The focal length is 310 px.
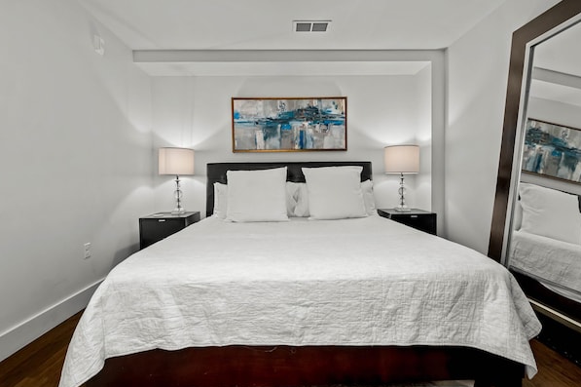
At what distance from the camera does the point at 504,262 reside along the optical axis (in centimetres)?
241

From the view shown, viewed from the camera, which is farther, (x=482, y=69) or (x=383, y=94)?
(x=383, y=94)

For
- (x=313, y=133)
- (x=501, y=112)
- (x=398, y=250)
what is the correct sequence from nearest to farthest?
(x=398, y=250)
(x=501, y=112)
(x=313, y=133)

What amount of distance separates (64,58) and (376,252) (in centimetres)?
261

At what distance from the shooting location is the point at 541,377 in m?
1.63

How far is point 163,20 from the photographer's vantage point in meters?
2.71

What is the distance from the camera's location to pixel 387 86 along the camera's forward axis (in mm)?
3769

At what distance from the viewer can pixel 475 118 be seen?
9.41ft

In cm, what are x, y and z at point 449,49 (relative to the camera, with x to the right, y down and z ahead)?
(168, -153, 329)

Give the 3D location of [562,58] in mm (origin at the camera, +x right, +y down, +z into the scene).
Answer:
(1709, -845, 1959)

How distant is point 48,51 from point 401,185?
139 inches

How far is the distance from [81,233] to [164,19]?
194cm

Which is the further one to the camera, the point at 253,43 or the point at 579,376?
the point at 253,43

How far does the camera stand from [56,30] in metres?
2.23

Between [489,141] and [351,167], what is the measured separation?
3.96 ft

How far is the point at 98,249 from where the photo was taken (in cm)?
273

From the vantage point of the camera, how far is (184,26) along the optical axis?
2804mm

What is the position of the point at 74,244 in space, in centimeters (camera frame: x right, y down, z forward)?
(-170, 40, 242)

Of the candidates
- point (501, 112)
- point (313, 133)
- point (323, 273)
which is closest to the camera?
point (323, 273)

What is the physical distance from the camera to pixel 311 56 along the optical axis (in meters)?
3.33

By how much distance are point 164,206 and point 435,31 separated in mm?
3464

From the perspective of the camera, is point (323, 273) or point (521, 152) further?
point (521, 152)

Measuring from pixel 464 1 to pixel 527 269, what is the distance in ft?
6.89
